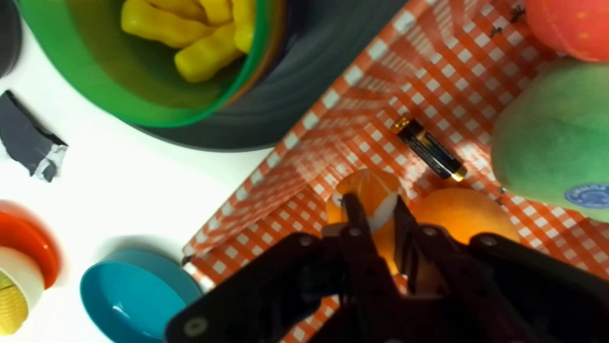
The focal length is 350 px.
does the cylindrical battery at <430, 150> sit closer to the lens than the green cup at <72, 64> does
Answer yes or no.
=> no
does the orange plushy at <466, 215> sit closer to the lens than the gingham-lined box at <291, 140> does
Answer yes or no.
=> no
does the spot at <517, 219> sit closer to the lens than the spot at <56, 295> does
Answer yes or no.
=> yes
does the spot at <72, 65> sit closer to the lens than the spot at <52, 201> does
Answer yes or no.
=> yes
does the spot at <263, 131> sit closer to the lens than the spot at <349, 267> does
Answer yes or no.
=> no
Could you estimate how far the spot at <205, 123> is from the camera? No need to be exact.
=> Relative to the camera, the spot at <205, 123> sits at a depth of 23 cm.
